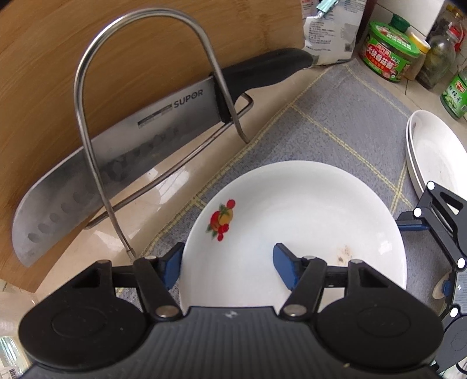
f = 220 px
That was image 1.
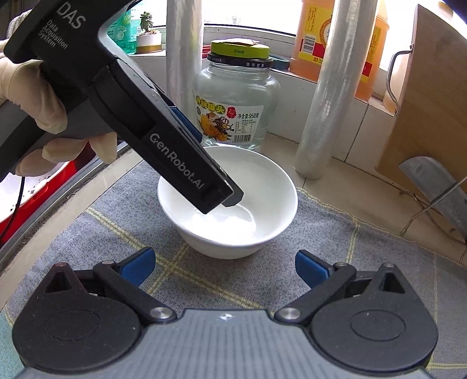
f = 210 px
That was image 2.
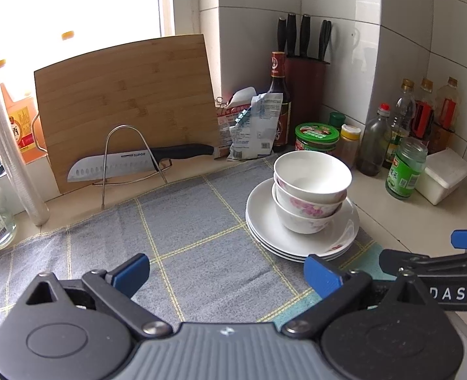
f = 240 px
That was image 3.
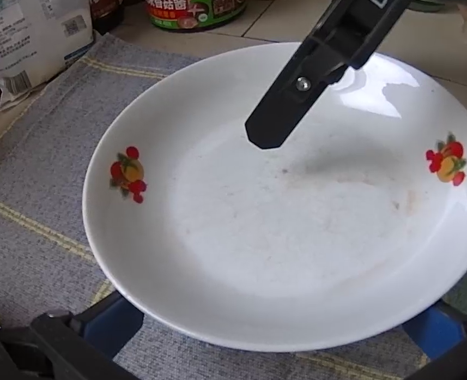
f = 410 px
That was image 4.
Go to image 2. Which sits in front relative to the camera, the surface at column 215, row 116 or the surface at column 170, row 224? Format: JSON {"result": "surface at column 170, row 224"}
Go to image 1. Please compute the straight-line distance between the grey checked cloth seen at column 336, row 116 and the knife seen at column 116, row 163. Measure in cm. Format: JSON {"result_cm": 22.9}
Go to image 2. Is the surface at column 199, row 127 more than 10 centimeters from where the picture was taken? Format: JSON {"result": true}
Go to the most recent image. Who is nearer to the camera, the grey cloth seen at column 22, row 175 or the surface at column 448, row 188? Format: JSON {"result": "surface at column 448, row 188"}
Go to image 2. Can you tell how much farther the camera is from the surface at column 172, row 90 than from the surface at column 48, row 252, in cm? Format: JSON {"result_cm": 13.3}
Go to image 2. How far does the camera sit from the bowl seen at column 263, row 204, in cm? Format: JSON {"result_cm": 20.1}
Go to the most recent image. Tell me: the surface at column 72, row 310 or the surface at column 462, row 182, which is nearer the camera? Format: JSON {"result": "surface at column 462, row 182"}
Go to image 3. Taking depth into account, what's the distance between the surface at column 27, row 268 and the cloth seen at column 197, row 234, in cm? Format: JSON {"result_cm": 32.9}
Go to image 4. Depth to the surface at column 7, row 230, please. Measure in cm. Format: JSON {"result_cm": 22.4}
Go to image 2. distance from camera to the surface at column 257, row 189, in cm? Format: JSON {"result_cm": 20.5}
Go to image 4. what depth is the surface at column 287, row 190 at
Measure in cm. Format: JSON {"result_cm": 17.7}
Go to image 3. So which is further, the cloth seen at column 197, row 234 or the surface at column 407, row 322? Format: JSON {"result": "cloth seen at column 197, row 234"}
